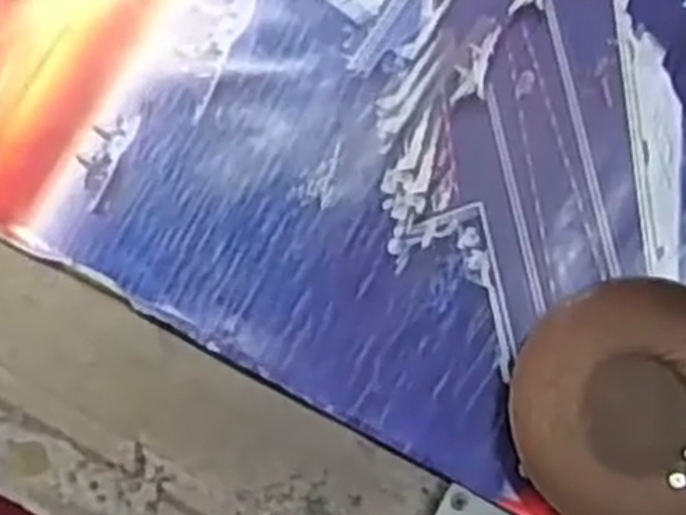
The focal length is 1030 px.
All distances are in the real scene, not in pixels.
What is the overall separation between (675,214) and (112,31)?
291mm

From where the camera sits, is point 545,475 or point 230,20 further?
point 230,20

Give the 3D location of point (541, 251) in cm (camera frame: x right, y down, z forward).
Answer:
(9.4, -0.2, 48.3)

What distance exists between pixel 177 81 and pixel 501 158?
0.537 feet

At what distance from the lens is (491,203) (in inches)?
19.36

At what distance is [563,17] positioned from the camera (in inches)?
20.35

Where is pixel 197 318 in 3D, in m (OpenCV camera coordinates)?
(-0.067, 0.029, 0.483)

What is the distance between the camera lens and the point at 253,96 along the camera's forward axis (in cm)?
51.7

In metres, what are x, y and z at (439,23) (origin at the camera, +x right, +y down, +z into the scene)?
(0.049, -0.116, 0.521)

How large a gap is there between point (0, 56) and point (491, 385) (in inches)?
11.51

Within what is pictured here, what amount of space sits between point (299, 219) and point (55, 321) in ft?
0.41

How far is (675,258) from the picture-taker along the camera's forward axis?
1.567 ft

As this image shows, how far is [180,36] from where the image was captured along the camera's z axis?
1.728ft

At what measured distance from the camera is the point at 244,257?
495mm

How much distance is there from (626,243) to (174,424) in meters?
0.23

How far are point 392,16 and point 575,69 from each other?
95mm

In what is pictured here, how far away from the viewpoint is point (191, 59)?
20.62 inches

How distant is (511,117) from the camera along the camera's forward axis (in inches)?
19.89

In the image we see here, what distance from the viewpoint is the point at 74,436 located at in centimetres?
47.6

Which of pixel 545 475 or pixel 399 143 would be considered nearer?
pixel 545 475

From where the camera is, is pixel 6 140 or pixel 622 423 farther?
pixel 6 140
